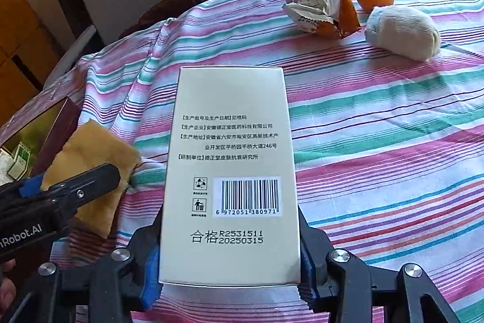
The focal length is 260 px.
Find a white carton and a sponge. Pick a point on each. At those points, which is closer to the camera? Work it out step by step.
White carton: pixel (231, 230), depth ≈ 8.5 cm
Sponge: pixel (91, 146), depth ≈ 16.9 cm
Comparison: 8.5 < 16.9
Answer: white carton
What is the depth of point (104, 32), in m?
1.007
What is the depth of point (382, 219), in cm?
12.7
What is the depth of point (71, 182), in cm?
13.4
